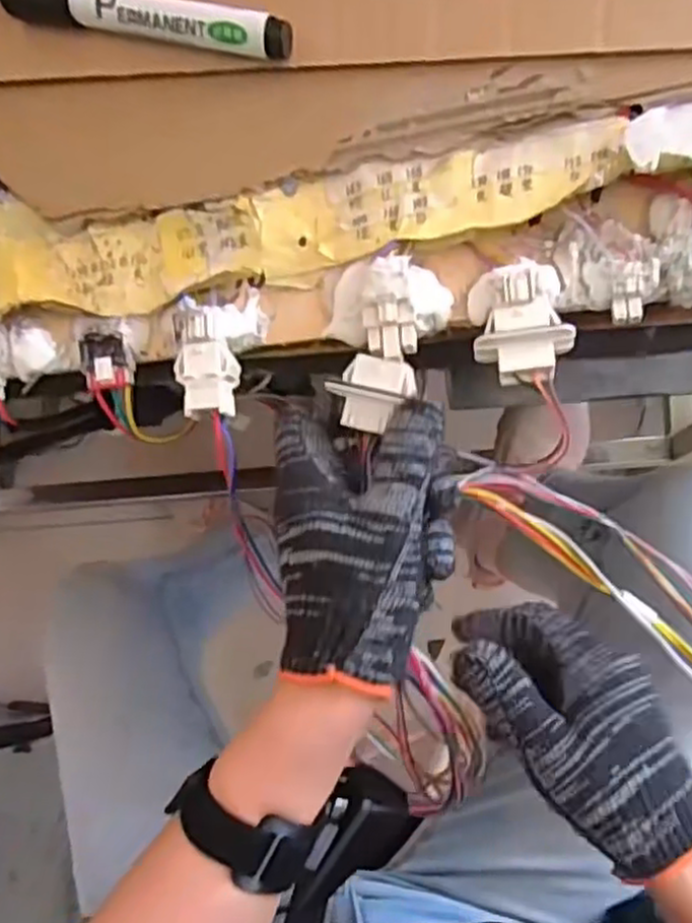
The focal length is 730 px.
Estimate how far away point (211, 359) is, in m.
0.317
